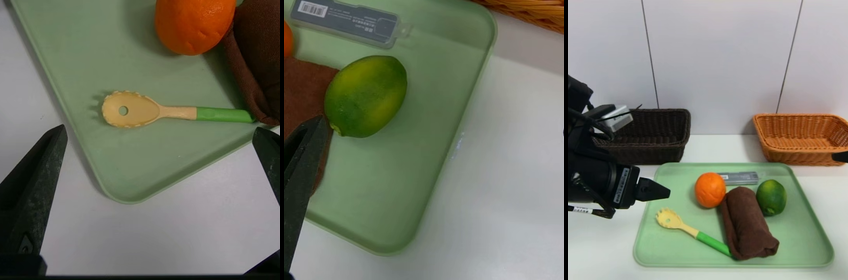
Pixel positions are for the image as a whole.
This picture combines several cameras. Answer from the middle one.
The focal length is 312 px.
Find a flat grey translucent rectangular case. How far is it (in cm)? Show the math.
Pixel: (347, 20)
Edges: (345, 37), (353, 4)
Size in pixels = √((353 − 345)² + (37 − 4)²) = 34 px
True size ≈ 3.7 cm
Depth = focal length × true size ÷ size in pixels = 312 × 3.7 ÷ 34 = 34.0 cm
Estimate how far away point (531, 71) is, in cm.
31.3
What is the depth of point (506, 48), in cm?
32.1
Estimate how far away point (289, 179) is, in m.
0.084
